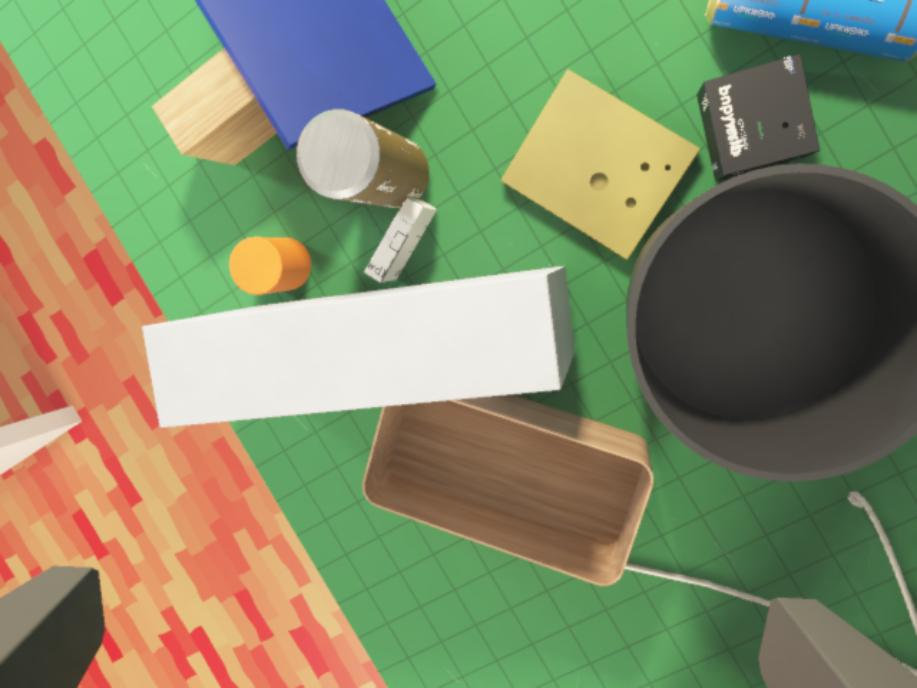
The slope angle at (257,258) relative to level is 0°.
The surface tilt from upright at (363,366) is 90°.
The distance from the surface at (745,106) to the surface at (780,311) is 14.6 centimetres.
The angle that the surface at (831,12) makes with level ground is 31°.
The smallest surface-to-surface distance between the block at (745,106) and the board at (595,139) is 0.7 centimetres.
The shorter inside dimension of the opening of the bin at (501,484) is 9.1 centimetres.
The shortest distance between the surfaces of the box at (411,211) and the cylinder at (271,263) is 6.0 centimetres.
